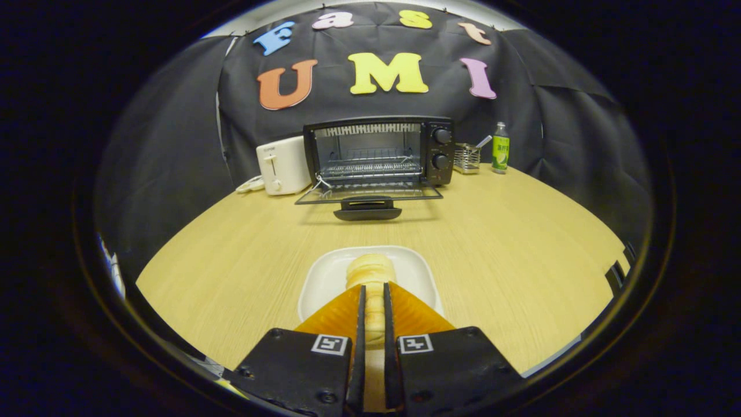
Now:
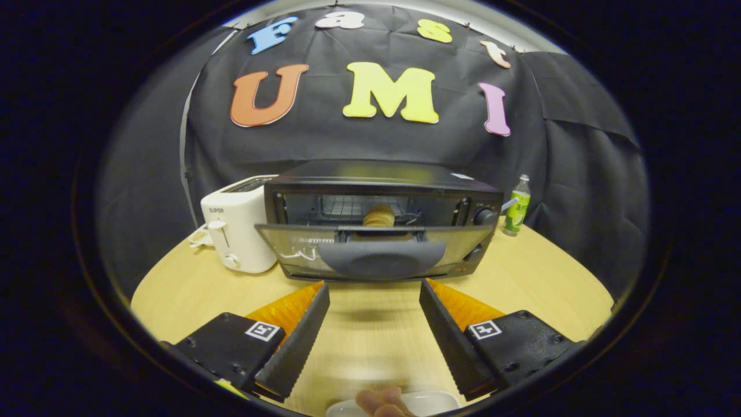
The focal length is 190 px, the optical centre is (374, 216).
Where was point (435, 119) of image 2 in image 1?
[425, 89]
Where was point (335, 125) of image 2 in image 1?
[347, 101]
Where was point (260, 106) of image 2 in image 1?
[284, 94]
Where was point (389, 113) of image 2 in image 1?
[387, 88]
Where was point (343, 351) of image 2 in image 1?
[347, 220]
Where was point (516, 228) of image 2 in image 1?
[502, 166]
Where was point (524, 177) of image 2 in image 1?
[501, 124]
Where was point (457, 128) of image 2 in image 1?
[445, 94]
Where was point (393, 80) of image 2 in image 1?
[387, 63]
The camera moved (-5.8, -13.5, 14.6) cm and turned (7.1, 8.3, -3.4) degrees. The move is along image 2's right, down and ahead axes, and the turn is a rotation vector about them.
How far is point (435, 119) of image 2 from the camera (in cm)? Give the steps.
Same point in image 1: (425, 89)
Lens distortion: too large to triangulate
Depth by eye ~ 58.7 cm
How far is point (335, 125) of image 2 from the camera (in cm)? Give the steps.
Same point in image 1: (347, 101)
Lens distortion: too large to triangulate
Depth by eye ~ 55.6 cm
